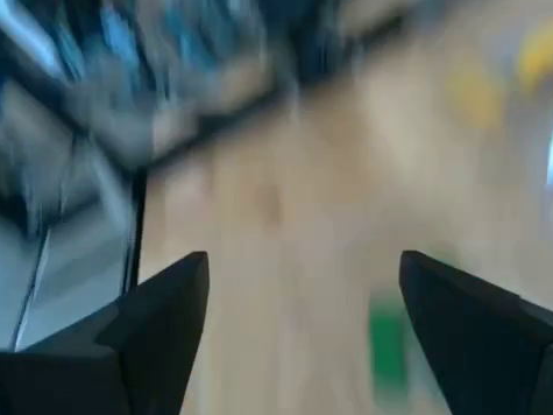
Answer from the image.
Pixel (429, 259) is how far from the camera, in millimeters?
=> 100 mm
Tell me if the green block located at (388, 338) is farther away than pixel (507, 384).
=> Yes
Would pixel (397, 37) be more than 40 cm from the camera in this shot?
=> Yes
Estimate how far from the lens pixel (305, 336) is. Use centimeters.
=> 35 cm
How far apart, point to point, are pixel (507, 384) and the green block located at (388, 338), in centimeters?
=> 26 cm
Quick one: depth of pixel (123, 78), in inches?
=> 22 in
